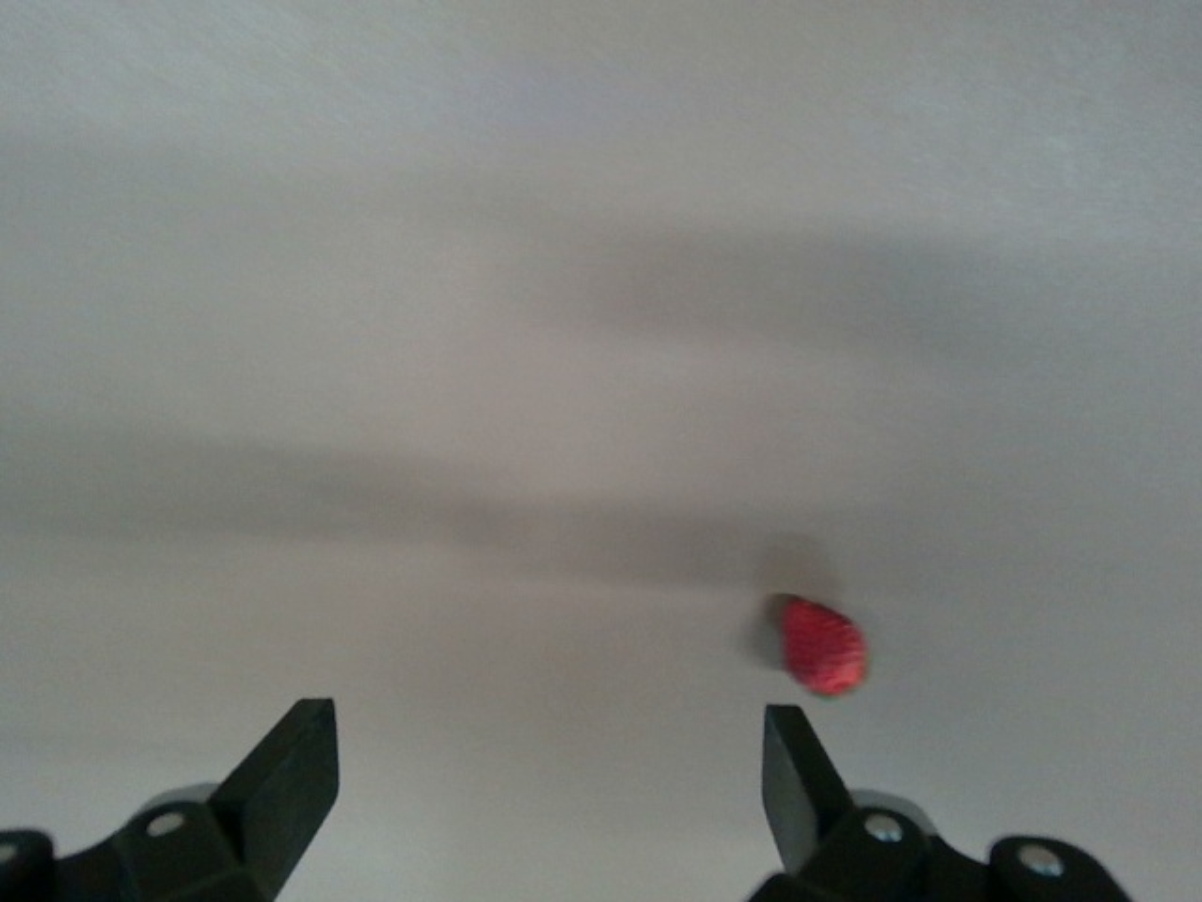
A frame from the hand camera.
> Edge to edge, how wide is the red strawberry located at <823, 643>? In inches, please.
Around 1.2 inches.
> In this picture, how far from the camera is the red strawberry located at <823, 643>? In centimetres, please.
Around 26.8 centimetres.
